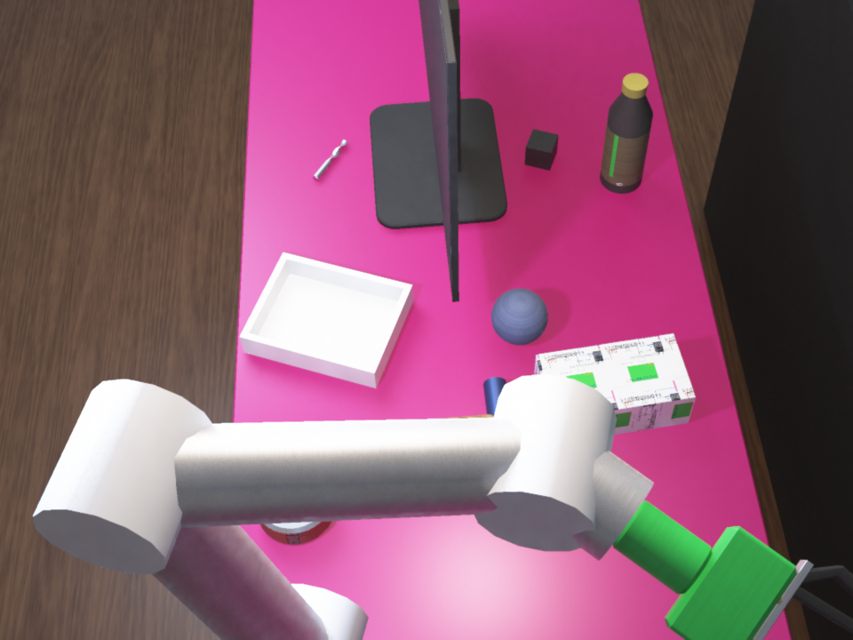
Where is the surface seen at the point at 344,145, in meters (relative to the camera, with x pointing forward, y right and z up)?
(1.589, -0.111, 0.235)

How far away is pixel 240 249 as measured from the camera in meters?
2.384

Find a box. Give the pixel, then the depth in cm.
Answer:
(631,380), 130.3 cm

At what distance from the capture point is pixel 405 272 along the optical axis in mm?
1471

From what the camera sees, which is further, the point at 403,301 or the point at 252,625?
the point at 403,301

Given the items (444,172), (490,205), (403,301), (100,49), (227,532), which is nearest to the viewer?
(227,532)

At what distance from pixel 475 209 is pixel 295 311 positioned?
0.886ft

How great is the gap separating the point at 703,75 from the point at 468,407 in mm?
1544

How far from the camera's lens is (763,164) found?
6.495 feet

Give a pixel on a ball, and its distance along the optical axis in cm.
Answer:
[519, 316], 135.3 cm

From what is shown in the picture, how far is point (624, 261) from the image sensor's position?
147.1cm

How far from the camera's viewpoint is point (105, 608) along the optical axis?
1.949 m

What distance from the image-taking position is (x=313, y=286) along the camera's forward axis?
1.459m

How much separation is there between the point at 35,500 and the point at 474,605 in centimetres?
112.3

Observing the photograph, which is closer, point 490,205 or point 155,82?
point 490,205

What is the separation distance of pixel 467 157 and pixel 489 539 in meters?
0.544

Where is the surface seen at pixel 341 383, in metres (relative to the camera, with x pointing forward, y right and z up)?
(1.379, -0.099, -0.074)

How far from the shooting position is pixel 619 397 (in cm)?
129.0

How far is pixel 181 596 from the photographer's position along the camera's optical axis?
2.759 ft
